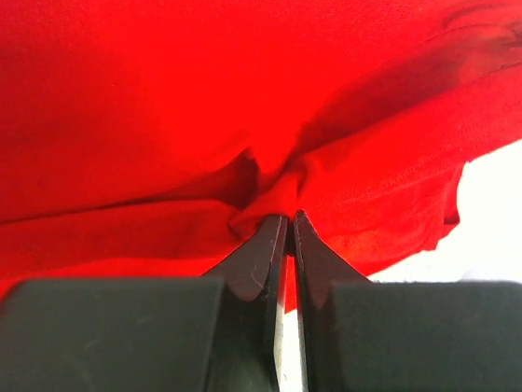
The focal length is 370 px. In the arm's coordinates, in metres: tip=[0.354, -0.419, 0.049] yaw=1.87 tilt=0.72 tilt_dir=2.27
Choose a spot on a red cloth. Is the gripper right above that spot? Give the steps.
Red cloth: pixel (196, 91)
Going straight down, the gripper lands at: (264, 196)
Offset right in the image ≈ -0.020 m
Offset up in the image ≈ 0.052 m
Image right, in the arm's axes = (cos(yaw), sin(yaw)) = (cos(1.87), sin(1.87)) = (-0.295, 0.956)
Image up, in the arm's axes = (-sin(yaw), cos(yaw)) = (-0.956, -0.295)
Move = offset right × image right + offset up × image up = -0.020 × (-0.295, 0.956) + 0.052 × (-0.956, -0.295) = (-0.044, -0.034) m
Goal = tip + move = (0.354, -0.419) + (-0.044, -0.034) = (0.310, -0.453) m
Length of the move = √((-0.044)² + (-0.034)²) = 0.056 m
Lined up (within 0.02 m)? 0.056 ≥ 0.02, so no
